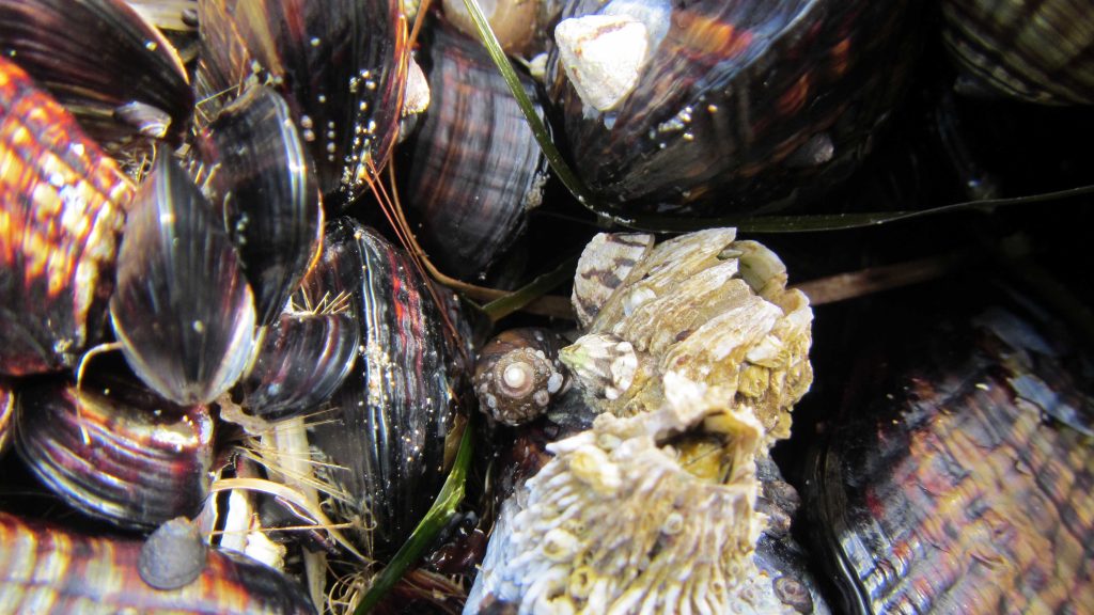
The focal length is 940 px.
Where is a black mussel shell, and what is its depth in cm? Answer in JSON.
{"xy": [389, 389], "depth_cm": 13.3}
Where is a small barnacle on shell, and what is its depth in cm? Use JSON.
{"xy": [637, 518], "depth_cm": 9.8}
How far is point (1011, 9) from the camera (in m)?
0.122
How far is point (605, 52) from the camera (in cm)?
12.4
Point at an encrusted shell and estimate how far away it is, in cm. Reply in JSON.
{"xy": [697, 330], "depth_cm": 12.3}
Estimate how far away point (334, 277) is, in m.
0.138
